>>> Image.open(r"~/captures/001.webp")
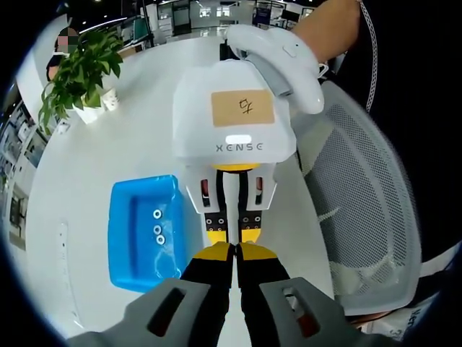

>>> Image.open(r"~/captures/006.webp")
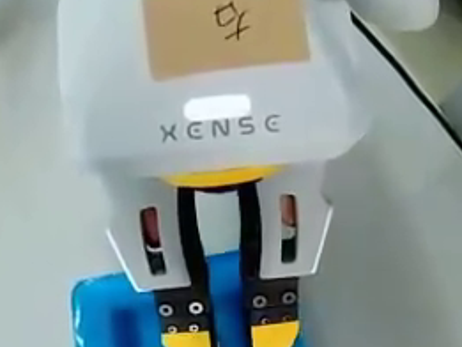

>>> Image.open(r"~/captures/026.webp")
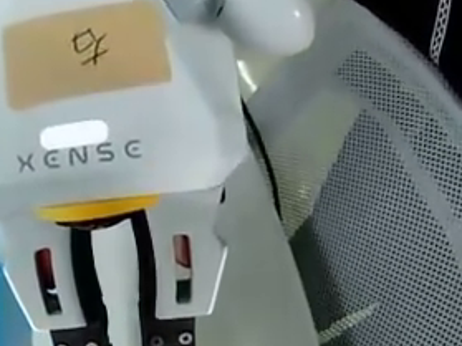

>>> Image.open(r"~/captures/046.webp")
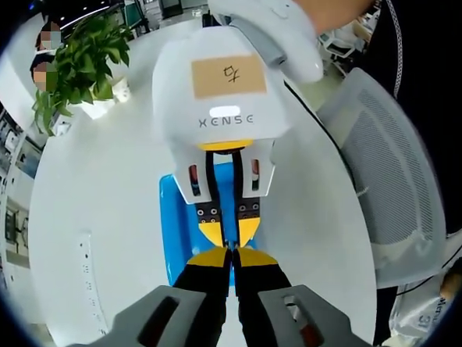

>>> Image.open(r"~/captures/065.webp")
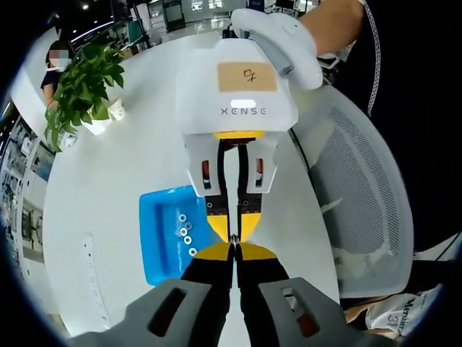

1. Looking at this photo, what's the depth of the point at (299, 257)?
0.236 metres.
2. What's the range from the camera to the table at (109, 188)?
0.309 metres.
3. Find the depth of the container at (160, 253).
0.240 metres.
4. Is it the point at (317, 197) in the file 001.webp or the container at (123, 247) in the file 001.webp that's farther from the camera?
The point at (317, 197) in the file 001.webp.
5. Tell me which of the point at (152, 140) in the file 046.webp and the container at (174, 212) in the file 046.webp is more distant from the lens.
The point at (152, 140) in the file 046.webp.
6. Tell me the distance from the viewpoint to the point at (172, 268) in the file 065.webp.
0.230 metres.
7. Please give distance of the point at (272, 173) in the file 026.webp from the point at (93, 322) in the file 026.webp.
0.244 metres.
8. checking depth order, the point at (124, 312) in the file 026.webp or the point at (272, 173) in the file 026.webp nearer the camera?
The point at (124, 312) in the file 026.webp.
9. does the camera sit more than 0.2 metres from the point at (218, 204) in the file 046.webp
Nope.
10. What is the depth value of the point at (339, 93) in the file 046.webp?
0.280 metres.
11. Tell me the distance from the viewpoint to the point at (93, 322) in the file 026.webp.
0.119 metres.
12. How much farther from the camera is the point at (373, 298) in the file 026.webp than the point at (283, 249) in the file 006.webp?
0.103 metres.
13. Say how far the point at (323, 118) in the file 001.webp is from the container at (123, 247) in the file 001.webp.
0.443 metres.
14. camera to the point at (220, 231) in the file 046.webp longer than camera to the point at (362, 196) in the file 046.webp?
Nope.
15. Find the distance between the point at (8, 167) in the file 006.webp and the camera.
0.309 metres.
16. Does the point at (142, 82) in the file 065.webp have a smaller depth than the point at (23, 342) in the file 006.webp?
Nope.
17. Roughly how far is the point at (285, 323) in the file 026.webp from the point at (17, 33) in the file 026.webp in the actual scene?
0.239 metres.
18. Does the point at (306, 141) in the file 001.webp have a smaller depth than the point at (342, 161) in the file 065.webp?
Nope.
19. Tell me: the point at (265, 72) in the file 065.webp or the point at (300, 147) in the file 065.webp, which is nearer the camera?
The point at (265, 72) in the file 065.webp.
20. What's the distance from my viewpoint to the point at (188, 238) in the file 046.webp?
0.245 metres.
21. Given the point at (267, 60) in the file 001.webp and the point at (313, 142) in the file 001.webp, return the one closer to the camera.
The point at (267, 60) in the file 001.webp.
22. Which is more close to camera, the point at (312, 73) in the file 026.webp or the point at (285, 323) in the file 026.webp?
The point at (285, 323) in the file 026.webp.
